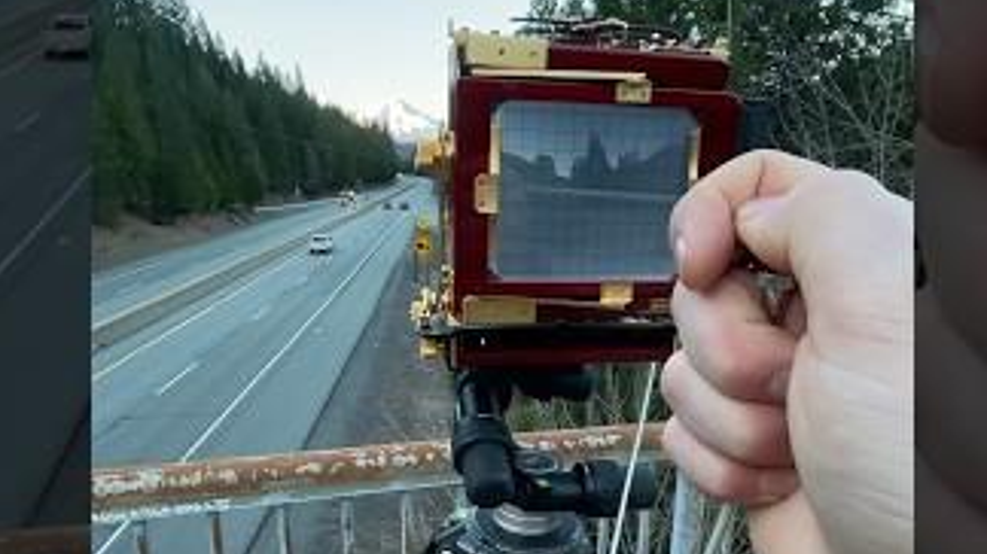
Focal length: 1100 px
- What's the camera's distance to the large format camera at pixel (568,193) in m? Leave out the unit.
= 0.979
- What's the distance from my viewpoint to the surface at (522,248) in m? Leave out the unit.
= 1.012
- How far does the camera sit from the surface at (153,135) in m? Leave out the unit.
= 0.964
- Can you tell how far the surface at (555,98) is from the camera in m? Leave out the unit.
= 0.954
- Find the depth of the surface at (120,214). (Unit: m) Leave out the unit.
= 0.973
